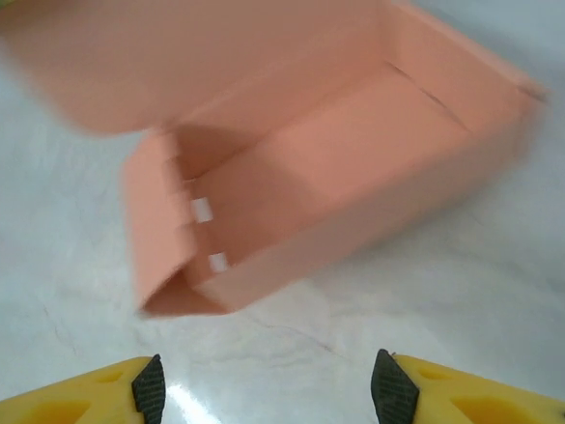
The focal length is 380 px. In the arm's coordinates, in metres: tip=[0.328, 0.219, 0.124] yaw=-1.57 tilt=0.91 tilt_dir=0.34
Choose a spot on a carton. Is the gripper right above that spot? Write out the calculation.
Carton: at (322, 123)
Going straight down, the gripper lands at: (359, 380)
Gap right in the image ≈ -0.003 m
Gap up in the image ≈ 0.141 m
Image right, in the arm's axes = (cos(yaw), sin(yaw)) = (cos(-1.57), sin(-1.57)) = (0.001, -1.000)
Image up, in the arm's axes = (-sin(yaw), cos(yaw)) = (1.000, 0.001)
Move = gap right · image right + gap up · image up = -0.003 · (0.001, -1.000) + 0.141 · (1.000, 0.001) = (0.141, 0.003) m
Target = tip + move = (0.328, 0.219) + (0.141, 0.003) = (0.469, 0.222) m
Distance to move = √(0.141² + 0.003²) = 0.141 m
Lined up (within 0.02 m)? 0.141 ≥ 0.02, so no
